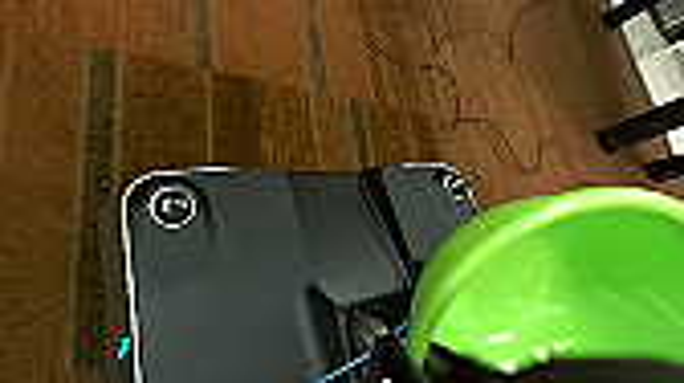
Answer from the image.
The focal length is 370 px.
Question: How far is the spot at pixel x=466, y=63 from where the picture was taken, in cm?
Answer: 155.7 cm.

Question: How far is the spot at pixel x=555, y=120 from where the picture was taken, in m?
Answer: 1.883 m.

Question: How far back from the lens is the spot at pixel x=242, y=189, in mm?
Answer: 528 mm.

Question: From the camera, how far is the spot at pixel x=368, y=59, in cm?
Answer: 121.0 cm.

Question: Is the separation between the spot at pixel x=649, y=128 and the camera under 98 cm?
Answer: No.

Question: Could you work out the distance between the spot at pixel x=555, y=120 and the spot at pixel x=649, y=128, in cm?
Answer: 49.8 cm.

